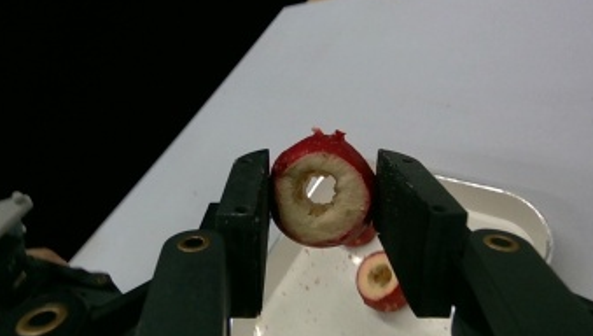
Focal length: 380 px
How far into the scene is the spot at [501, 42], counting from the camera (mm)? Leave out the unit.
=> 276
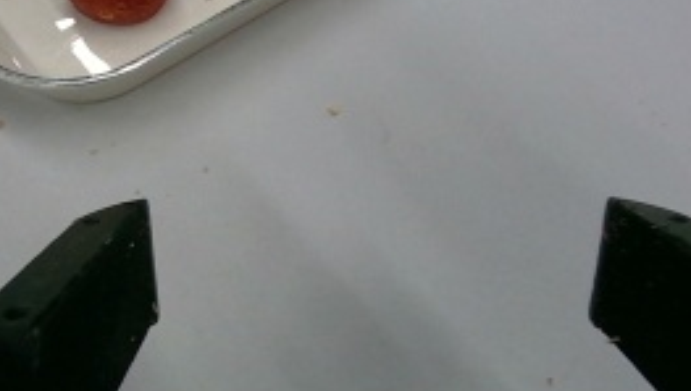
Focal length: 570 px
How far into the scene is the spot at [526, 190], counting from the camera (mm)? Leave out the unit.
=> 166
